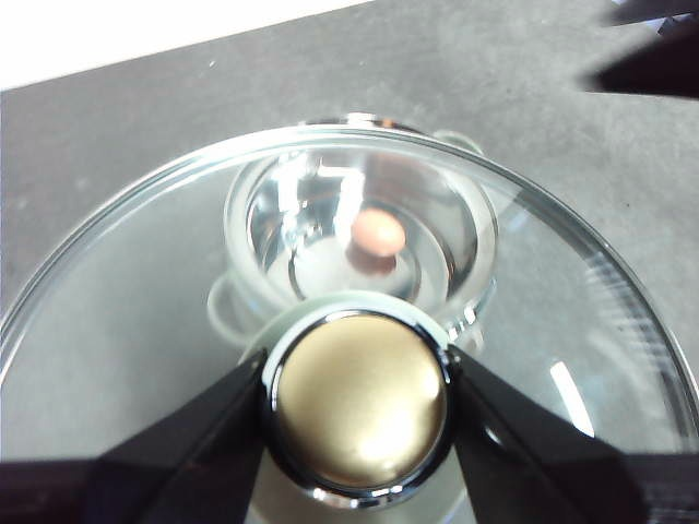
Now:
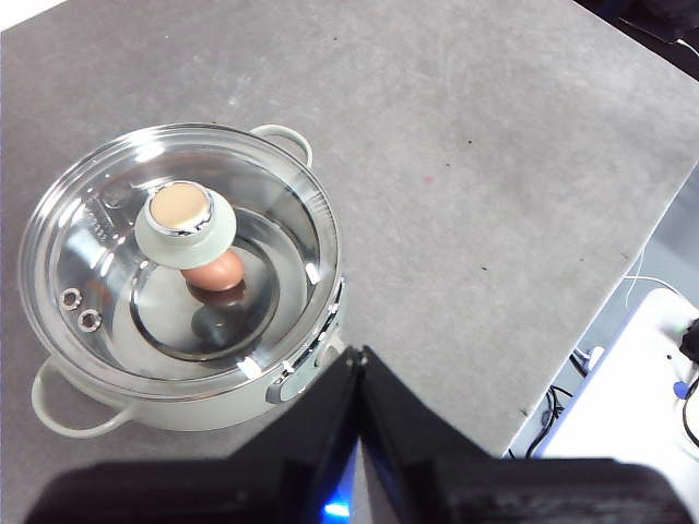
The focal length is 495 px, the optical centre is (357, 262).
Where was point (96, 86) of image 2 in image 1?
[295, 89]
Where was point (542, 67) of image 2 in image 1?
out of view
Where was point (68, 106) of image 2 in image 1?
[269, 99]
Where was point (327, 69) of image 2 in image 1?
[496, 114]
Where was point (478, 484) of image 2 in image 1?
on the gripper
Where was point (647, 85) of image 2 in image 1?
out of view
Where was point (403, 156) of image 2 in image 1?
hidden
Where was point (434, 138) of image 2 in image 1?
[591, 193]
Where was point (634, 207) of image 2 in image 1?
out of view
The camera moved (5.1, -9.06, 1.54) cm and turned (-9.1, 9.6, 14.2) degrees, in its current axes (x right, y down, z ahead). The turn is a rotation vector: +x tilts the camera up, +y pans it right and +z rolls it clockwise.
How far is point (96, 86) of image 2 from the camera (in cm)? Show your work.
Match in image 1: (295, 89)
Lens distortion: small
Corrected for the turn = (295, 89) rotated by (9.1, -9.6, -14.2) degrees = (144, 20)
Disparity in y = 20 − 86 = -66 px
Pixels from centre = 20 − 262 = -242 px
Depth = (focal length × move down − pixels from centre × move ahead) / disparity = (495 × (-9.06) − (-242) × 1.54) / (-66) = (-4484.7 − (-372.68)) / (-66) = -4112.02 / (-66) = 62.3 cm
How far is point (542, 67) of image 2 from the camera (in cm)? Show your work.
Match in image 1: out of view, so can't triangulate
Depth by eye ≈ 73.6 cm
